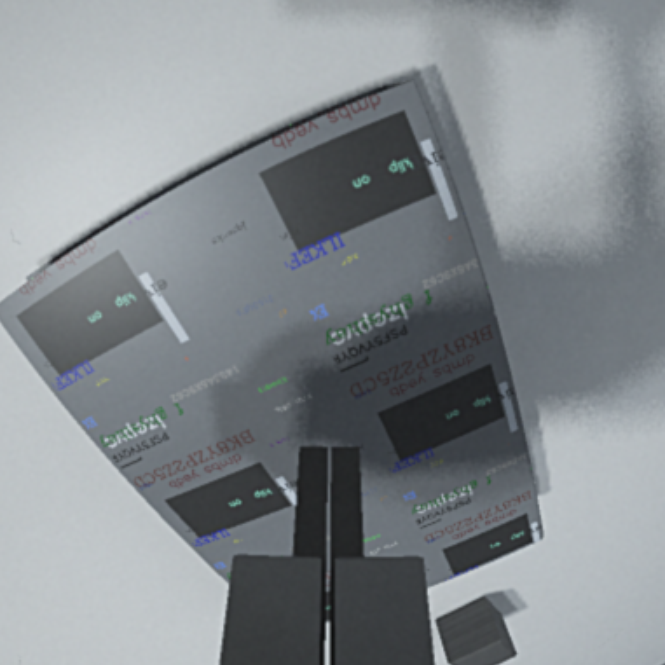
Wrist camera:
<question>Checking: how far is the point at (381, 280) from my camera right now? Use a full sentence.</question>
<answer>The z-distance from the camera to the point at (381, 280) is 120 mm.</answer>
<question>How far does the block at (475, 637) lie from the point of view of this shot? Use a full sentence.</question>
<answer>The block at (475, 637) sits 212 mm from the camera.</answer>
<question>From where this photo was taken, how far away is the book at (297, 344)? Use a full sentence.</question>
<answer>From where the picture was taken, the book at (297, 344) is about 125 mm away.</answer>
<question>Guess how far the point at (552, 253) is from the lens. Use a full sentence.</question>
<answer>Along the camera's viewing axis, the point at (552, 253) is 148 mm out.</answer>
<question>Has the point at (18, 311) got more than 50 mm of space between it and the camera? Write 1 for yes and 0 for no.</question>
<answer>1</answer>
